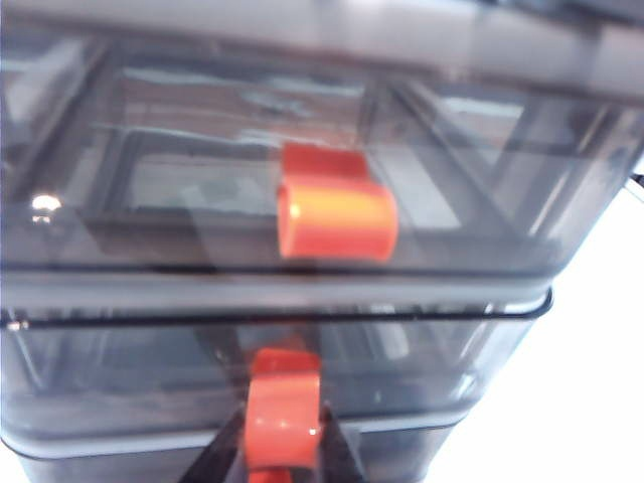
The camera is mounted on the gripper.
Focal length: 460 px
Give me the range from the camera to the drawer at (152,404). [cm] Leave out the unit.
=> 10.5
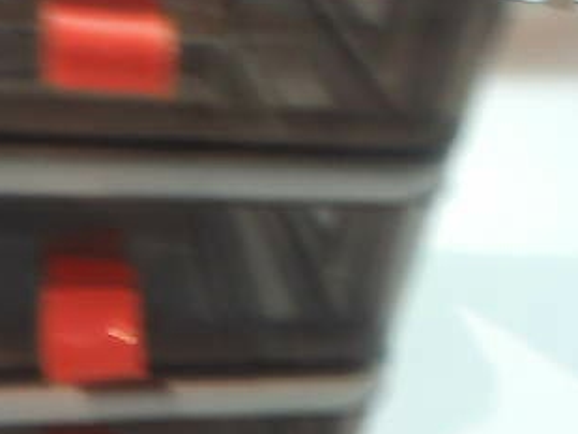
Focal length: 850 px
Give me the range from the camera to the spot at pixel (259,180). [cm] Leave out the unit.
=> 14.0
